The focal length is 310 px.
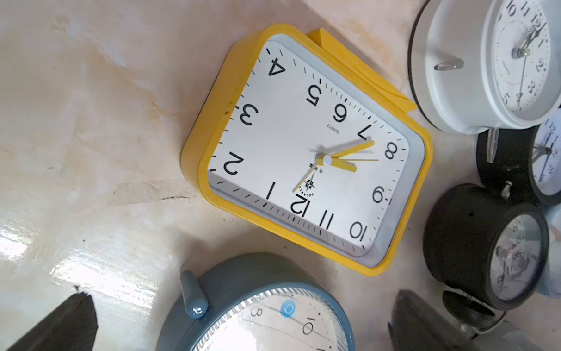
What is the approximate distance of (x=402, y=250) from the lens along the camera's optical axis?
0.929 ft

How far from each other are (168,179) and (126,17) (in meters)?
0.089

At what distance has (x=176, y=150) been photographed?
0.179m

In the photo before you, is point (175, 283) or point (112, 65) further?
point (175, 283)

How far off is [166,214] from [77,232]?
49mm

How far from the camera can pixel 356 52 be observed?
22.9cm

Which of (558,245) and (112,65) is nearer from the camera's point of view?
(112,65)

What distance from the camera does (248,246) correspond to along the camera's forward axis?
0.214 m

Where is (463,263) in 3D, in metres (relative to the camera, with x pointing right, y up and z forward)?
(0.139, -0.061, 0.272)

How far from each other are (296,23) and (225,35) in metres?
0.051

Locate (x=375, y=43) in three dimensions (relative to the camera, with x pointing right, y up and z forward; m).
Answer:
(0.070, 0.094, 0.236)

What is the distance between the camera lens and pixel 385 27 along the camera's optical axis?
23.8 cm

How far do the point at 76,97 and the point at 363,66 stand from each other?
17.6 cm

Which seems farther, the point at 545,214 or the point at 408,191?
the point at 545,214

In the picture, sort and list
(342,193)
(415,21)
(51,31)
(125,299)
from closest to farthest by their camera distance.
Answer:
(51,31) < (125,299) < (342,193) < (415,21)

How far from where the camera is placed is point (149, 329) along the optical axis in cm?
19.1

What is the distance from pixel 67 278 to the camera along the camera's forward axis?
0.163 m

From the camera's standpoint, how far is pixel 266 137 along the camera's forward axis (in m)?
0.182

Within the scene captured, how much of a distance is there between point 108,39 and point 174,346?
0.531 feet

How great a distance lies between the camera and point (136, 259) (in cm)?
17.9

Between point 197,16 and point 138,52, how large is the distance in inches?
1.58

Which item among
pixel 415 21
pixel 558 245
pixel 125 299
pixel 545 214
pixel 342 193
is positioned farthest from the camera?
pixel 558 245

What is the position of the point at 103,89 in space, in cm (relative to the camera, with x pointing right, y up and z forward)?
(-9.7, 4.4, 15.4)
